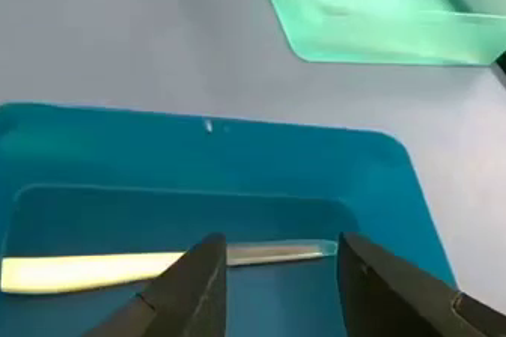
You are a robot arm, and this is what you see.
- What's the left-right separation from the fingertips to the knife at (41, 274)? Give it in centimeters. Return JSON. Use signs: + is right.
- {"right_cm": -12.4}
- Find how much the knife at (41, 274) is above or below the end effector axis, per the wrist camera. Give it in centimeters. Return JSON. Count down as positive.
- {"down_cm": 9.1}
- Forward distance along the gripper's pointing direction, fingertips to the knife at (41, 274)? Give it in centimeters. Return JSON.
- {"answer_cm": 13.6}
